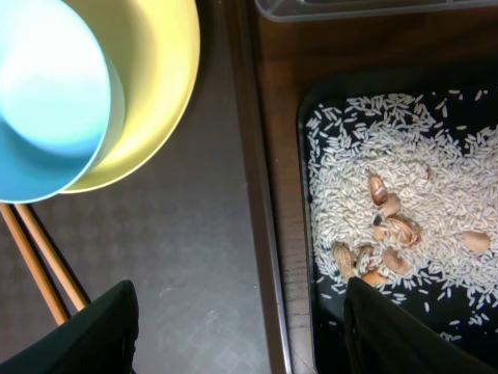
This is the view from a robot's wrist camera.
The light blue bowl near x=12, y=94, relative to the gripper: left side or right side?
left
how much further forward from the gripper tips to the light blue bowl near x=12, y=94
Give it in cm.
around 16.6 centimeters
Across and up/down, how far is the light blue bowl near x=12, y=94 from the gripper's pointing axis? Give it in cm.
left by 15.6 centimeters and up by 3.2 centimeters
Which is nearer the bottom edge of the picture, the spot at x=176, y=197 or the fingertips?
the fingertips
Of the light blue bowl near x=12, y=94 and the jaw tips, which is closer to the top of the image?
the light blue bowl near x=12, y=94
